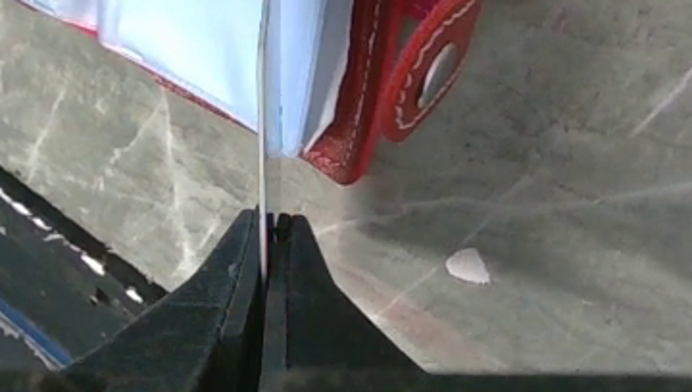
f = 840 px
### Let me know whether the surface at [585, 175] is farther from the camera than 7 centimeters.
yes

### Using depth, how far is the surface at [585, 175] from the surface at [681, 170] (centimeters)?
1.7 centimeters

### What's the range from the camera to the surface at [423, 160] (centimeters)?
17.0 centimeters

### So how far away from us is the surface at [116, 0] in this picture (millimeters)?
187 millimeters

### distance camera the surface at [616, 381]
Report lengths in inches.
1.4 inches

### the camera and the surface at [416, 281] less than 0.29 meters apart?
yes

